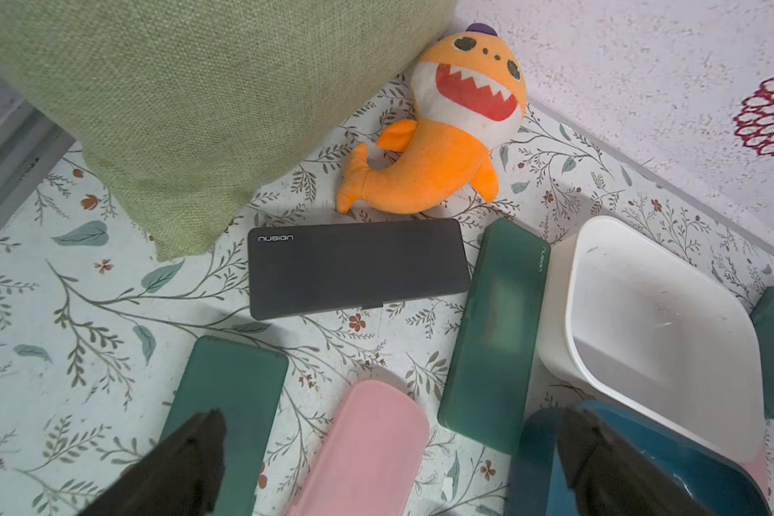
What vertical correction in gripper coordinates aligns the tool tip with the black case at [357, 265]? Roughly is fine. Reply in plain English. Go 86 millimetres down.
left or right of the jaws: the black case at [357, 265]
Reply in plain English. Left for the black case at [357, 265].
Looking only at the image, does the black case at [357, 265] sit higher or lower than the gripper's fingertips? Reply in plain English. In the image, the black case at [357, 265] appears higher than the gripper's fingertips.
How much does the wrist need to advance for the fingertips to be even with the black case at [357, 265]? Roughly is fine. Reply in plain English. About 204 millimetres along the axis.
